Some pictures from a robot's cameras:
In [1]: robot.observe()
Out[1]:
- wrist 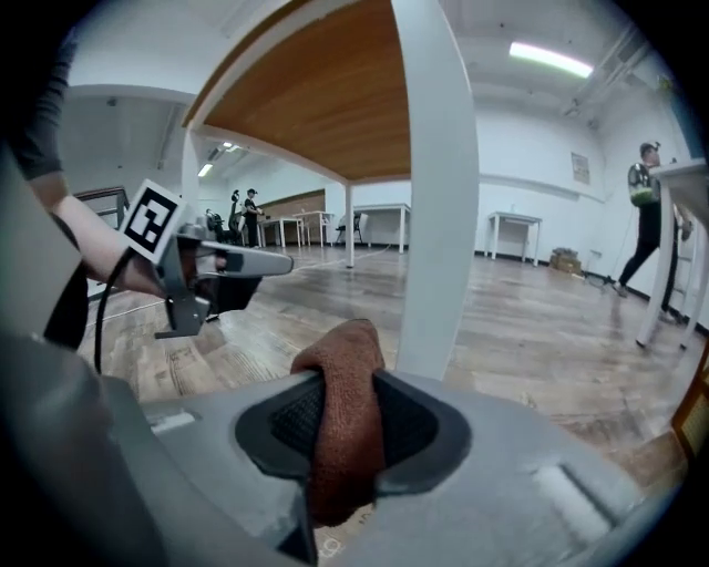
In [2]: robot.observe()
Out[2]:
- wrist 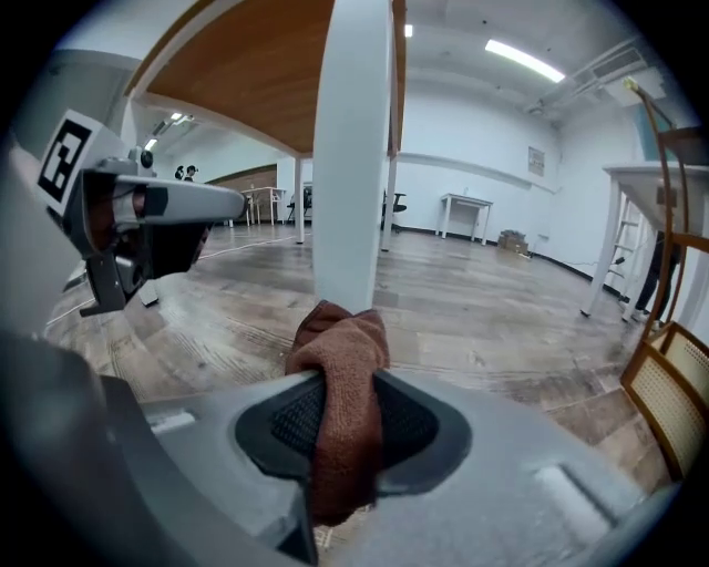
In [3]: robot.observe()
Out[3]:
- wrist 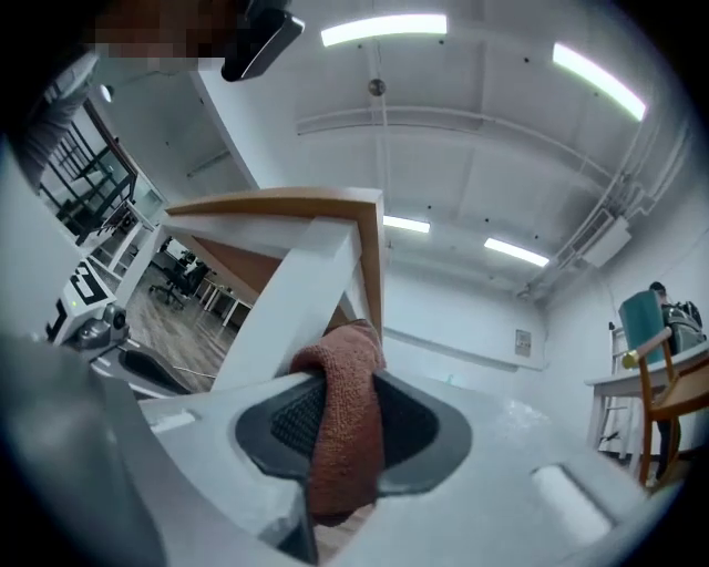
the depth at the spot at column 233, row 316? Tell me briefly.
Approximately 397 cm.
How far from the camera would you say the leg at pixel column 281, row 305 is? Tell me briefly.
Depth: 12 cm.
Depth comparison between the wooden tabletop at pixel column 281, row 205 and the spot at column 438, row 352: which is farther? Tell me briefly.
The spot at column 438, row 352 is more distant.
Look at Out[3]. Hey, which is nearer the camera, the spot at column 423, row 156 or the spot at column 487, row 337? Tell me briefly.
Should be the spot at column 423, row 156.
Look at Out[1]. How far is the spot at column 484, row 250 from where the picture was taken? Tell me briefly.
Roughly 257 cm from the viewpoint.
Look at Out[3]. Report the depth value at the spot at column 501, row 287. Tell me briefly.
Roughly 307 cm.
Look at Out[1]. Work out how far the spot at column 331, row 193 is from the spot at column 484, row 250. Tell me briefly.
Looks like 333 cm.
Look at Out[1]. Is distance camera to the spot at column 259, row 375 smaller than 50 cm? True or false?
true
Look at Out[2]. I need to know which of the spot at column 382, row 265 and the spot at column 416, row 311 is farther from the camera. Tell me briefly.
The spot at column 382, row 265, I'd say.
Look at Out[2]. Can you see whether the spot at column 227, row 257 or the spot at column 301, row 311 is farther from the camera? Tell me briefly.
I think the spot at column 227, row 257.
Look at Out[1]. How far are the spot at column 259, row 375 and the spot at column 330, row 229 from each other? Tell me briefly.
My estimate is 374 cm.
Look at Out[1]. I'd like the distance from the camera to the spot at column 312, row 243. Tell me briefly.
Estimated at 419 cm.
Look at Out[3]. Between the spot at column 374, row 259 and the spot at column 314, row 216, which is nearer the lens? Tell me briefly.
The spot at column 314, row 216 is closer.
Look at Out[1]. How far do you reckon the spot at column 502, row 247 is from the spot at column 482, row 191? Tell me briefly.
106 cm
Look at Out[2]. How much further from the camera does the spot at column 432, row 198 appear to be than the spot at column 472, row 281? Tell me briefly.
The spot at column 432, row 198 sits 202 cm further back.
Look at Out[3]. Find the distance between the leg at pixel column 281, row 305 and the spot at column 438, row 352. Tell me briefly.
Straight line: 345 cm.
